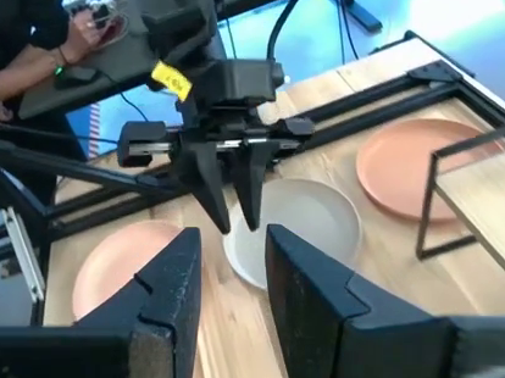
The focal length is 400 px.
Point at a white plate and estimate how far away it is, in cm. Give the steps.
Position in the image: (303, 205)
Endpoints: (224, 246), (355, 211)
Apparent size = √((355 - 224)² + (246 - 211)²) = 136 px
Physical size ≈ 19.0 cm
Distance from the camera = focal length · physical size / apparent size = 400 · 19.0 / 136 = 55.9 cm
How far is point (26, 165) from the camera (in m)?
0.57
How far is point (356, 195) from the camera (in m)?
0.57
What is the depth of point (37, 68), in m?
0.98
